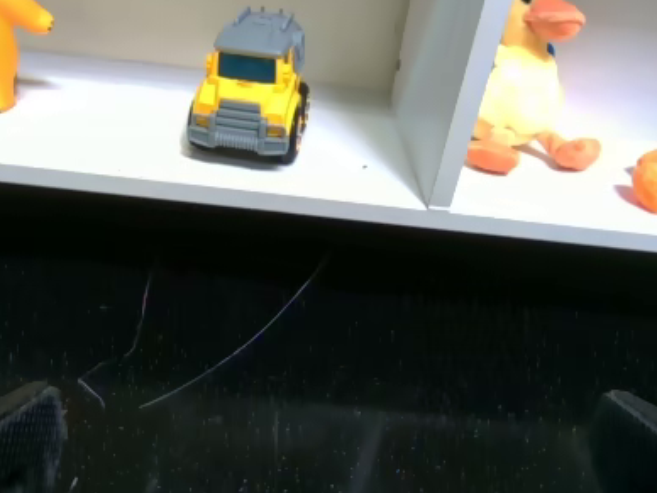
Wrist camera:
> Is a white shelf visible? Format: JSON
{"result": true}
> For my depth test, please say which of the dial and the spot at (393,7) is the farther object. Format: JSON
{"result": null}
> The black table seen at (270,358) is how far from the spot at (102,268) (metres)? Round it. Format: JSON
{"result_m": 0.14}
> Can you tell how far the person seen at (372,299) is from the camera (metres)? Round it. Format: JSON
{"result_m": null}
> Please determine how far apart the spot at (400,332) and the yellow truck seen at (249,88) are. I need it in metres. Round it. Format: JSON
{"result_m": 0.18}
